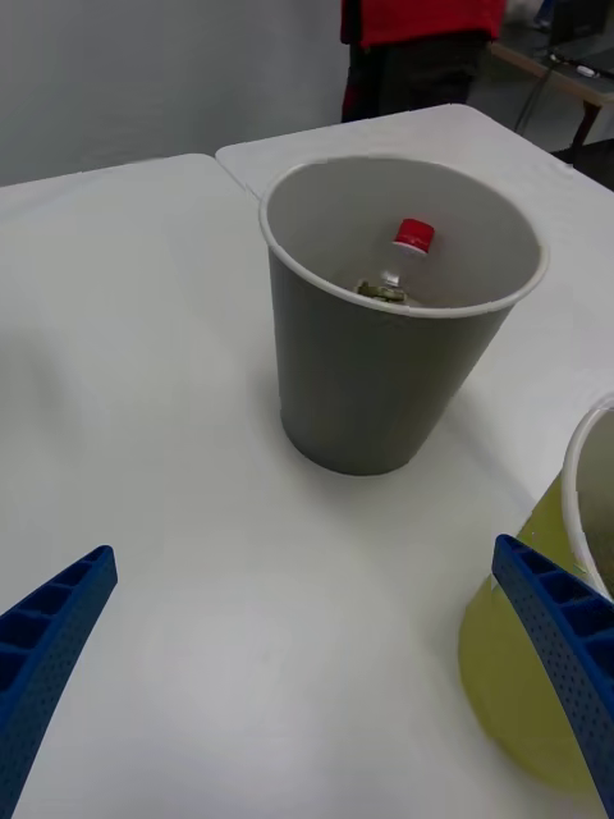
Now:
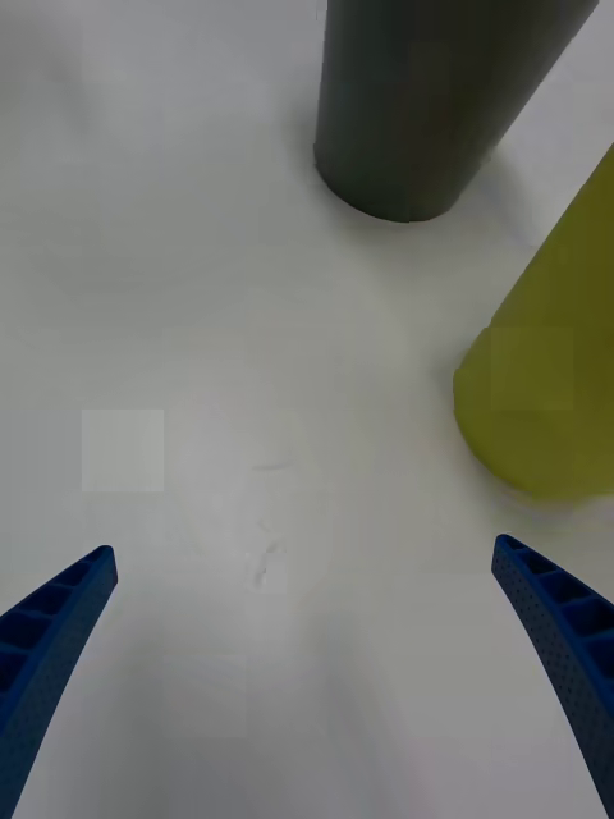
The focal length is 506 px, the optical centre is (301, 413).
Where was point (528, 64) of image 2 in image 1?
[462, 365]
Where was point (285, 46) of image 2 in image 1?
[245, 313]
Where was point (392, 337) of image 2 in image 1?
[380, 609]
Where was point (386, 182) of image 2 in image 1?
[352, 449]
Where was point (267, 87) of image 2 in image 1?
[232, 355]
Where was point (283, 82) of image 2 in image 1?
[245, 348]
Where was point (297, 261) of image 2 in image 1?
[275, 537]
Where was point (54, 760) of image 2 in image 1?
out of view
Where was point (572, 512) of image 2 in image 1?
out of view
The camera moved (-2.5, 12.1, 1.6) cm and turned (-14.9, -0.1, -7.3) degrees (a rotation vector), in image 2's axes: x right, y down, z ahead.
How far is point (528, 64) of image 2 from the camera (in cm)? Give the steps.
Same point in image 1: (462, 365)
Lens distortion: too large to triangulate
Depth ≈ 33.4 cm
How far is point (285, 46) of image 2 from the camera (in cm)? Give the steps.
Same point in image 1: (245, 313)
Lens distortion: too large to triangulate
Depth ≈ 54.6 cm
